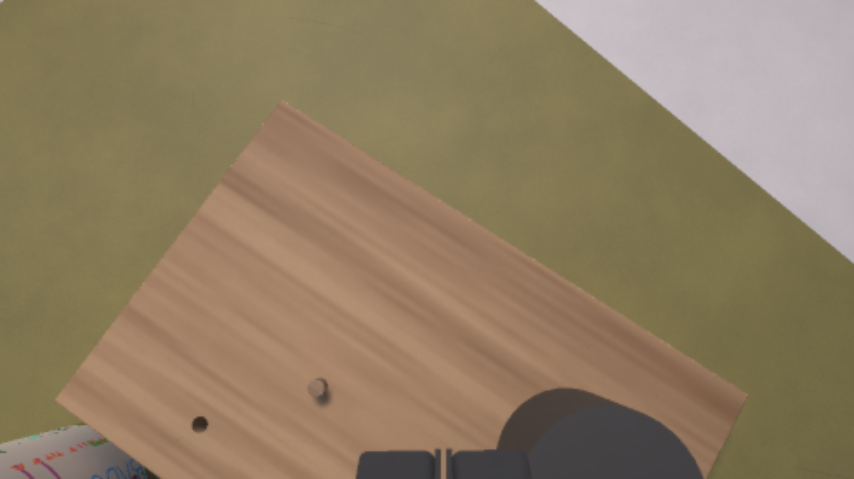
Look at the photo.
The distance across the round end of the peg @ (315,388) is 0.005 meters.
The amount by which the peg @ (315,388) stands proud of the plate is 0.007 meters.
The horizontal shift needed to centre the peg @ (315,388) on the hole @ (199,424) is 0.037 meters.
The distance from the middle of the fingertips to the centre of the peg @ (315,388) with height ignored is 0.037 meters.
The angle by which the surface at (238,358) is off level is 0 deg.
